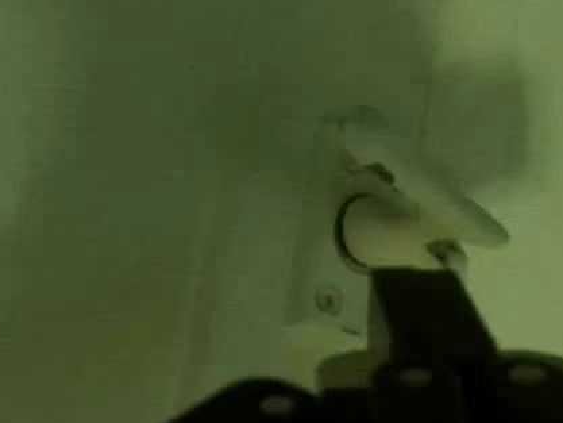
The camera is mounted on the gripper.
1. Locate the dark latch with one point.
Can't see any dark latch.
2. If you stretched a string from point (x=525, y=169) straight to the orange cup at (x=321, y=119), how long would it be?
Not found.
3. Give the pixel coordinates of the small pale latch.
(x=330, y=256)
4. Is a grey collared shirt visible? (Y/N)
N.
